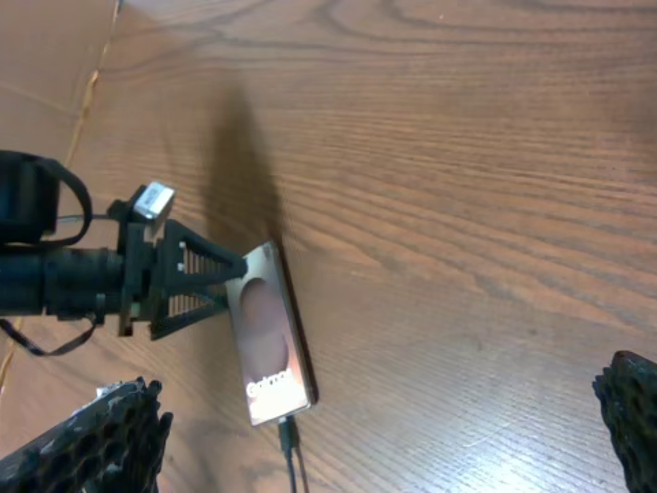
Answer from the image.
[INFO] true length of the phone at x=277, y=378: 15.7 cm
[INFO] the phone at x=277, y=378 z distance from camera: 39.6 cm
